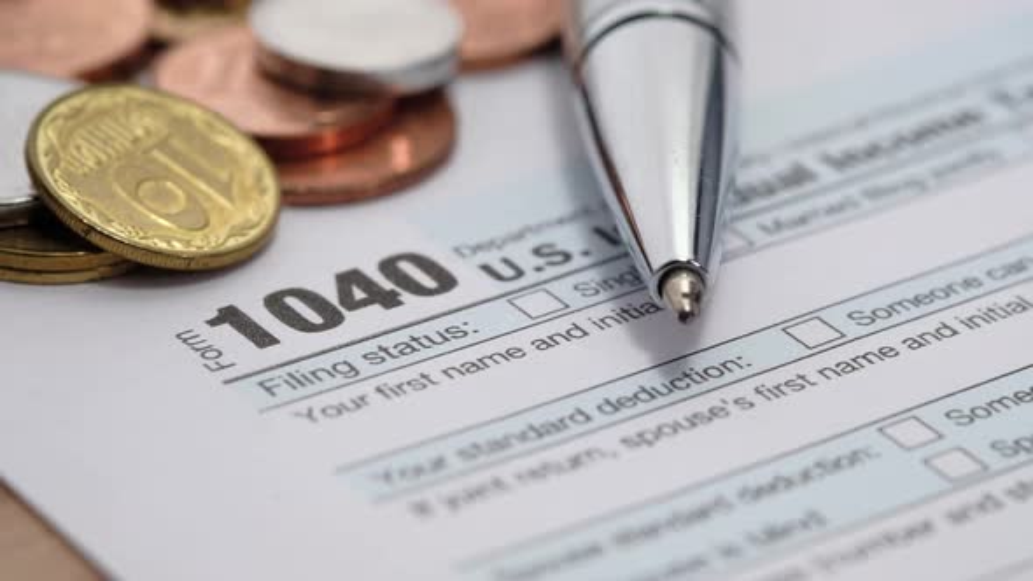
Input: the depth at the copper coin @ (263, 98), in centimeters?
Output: It's 16.6 cm away.
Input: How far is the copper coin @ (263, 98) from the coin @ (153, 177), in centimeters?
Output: About 1.6 cm apart.
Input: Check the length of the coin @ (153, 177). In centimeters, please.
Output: Somewhere around 1.7 cm.
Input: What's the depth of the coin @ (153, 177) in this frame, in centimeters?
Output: Around 15.3 cm.
